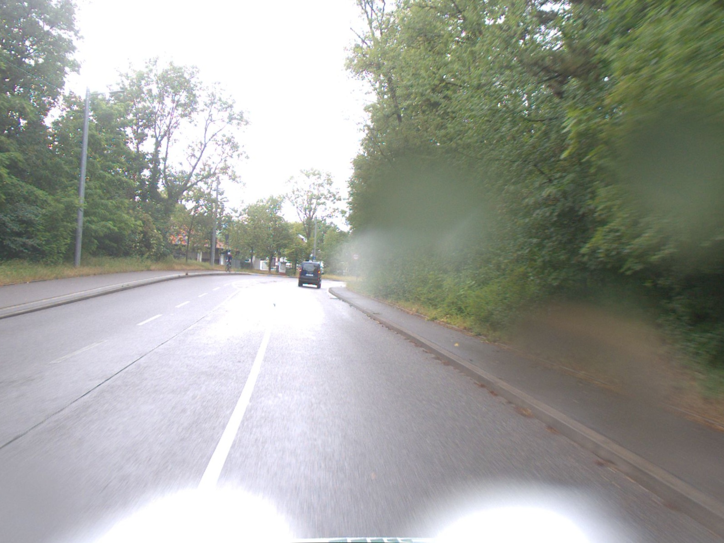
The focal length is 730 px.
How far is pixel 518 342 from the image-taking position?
44.6 feet

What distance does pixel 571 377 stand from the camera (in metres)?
9.78

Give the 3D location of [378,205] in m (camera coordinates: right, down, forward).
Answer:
(0.89, -3.34, 38.73)

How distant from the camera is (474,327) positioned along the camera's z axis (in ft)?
54.2

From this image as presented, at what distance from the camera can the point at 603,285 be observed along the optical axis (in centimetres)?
1340

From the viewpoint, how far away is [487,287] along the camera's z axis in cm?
1762

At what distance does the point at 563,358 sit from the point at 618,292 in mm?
1307

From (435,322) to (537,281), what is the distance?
4.15 metres

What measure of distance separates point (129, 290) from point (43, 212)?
8.05m

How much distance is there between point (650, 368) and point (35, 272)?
24.9 meters

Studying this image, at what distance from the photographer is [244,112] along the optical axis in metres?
61.9

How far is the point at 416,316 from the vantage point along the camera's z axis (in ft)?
72.0

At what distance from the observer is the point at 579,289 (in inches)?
500

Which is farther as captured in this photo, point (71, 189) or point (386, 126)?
point (386, 126)

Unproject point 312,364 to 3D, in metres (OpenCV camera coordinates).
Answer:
(-0.77, 1.37, 11.23)

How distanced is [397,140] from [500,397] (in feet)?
87.6

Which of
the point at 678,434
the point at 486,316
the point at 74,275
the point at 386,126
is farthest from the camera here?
the point at 386,126

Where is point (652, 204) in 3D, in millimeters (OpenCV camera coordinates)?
(3076, -675, 7805)

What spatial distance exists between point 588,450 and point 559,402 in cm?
161

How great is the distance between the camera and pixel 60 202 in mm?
33859

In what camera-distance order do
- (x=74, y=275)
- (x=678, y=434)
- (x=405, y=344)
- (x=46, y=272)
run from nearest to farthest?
(x=678, y=434), (x=405, y=344), (x=46, y=272), (x=74, y=275)

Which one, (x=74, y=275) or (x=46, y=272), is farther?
(x=74, y=275)
